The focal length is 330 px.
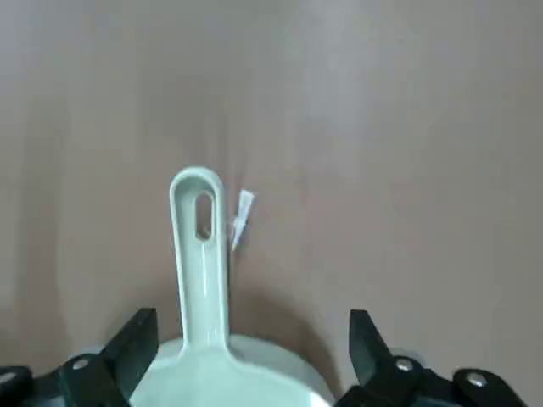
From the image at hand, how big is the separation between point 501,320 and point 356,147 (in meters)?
0.192

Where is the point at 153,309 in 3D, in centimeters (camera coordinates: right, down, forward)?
(-5.0, 4.3, 13.7)

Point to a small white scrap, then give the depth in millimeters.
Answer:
(242, 215), 282 millimeters

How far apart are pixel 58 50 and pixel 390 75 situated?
0.287 meters

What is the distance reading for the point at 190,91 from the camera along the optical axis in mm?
281

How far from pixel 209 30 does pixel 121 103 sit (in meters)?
0.099

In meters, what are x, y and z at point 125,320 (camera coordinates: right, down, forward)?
(-0.130, 0.100, 0.289)

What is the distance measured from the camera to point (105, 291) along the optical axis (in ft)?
0.946

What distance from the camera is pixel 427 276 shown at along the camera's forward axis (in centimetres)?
27.8

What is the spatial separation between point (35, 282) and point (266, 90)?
0.871 ft

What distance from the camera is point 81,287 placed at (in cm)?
28.9

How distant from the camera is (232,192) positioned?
28.2 centimetres

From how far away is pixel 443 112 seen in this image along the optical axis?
0.274m

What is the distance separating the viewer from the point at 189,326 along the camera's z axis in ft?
0.805

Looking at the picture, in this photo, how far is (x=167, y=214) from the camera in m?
0.285
